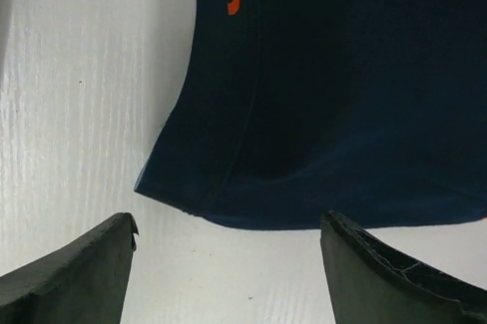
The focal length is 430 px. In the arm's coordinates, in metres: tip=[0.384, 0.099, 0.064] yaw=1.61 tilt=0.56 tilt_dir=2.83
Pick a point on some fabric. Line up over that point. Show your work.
Fabric: pixel (385, 40)
Going straight down, the gripper lands at: (207, 181)
Gap right in the image ≈ 0.058 m
Gap up in the image ≈ 0.059 m
Image right, in the arm's axes = (cos(yaw), sin(yaw)) = (cos(1.61), sin(1.61)) = (-0.039, 0.999)
Image up, in the arm's axes = (-sin(yaw), cos(yaw)) = (-0.999, -0.039)
Move = gap right × image right + gap up × image up = 0.058 × (-0.039, 0.999) + 0.059 × (-0.999, -0.039) = (-0.061, 0.056) m
Goal = tip + move = (0.384, 0.099) + (-0.061, 0.056) = (0.323, 0.155) m
Distance to move = √((-0.061)² + 0.056²) = 0.083 m
Already lined up (within 0.02 m)? 0.083 ≥ 0.02, so no
